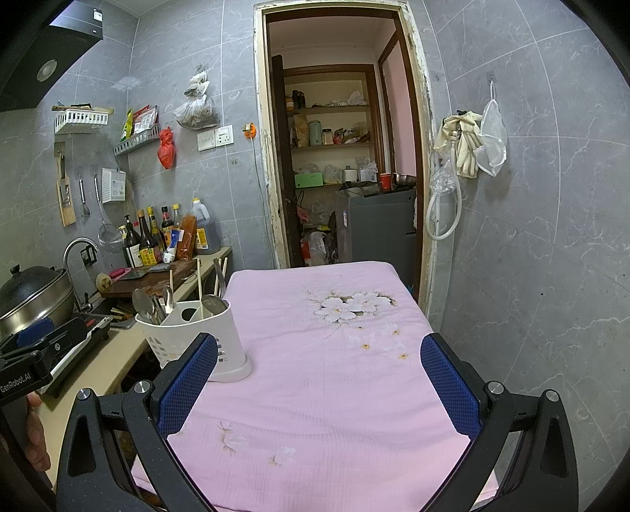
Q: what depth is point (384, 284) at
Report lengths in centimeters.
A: 62.0
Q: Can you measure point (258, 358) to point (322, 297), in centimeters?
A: 24.2
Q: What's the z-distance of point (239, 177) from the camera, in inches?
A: 37.8
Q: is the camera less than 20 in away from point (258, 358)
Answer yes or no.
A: Yes
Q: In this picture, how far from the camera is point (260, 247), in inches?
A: 42.6
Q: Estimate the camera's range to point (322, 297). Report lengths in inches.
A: 23.6
